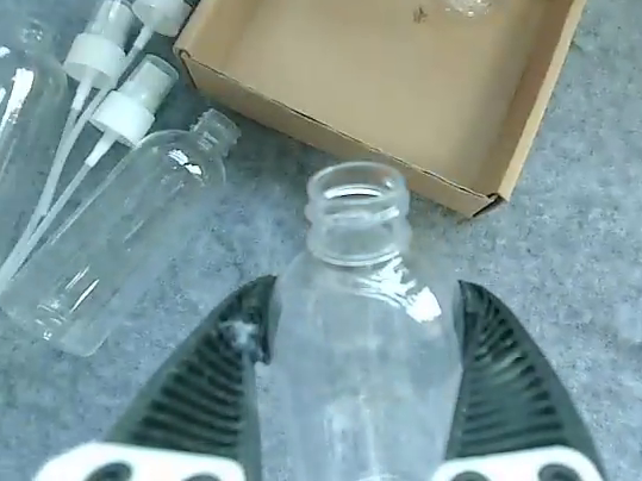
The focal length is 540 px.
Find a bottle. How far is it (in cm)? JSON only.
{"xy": [64, 295], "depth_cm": 23.3}
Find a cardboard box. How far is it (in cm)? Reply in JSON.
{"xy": [342, 55], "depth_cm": 27.6}
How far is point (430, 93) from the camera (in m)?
0.275
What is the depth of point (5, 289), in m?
0.230
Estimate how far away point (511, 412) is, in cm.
8.7
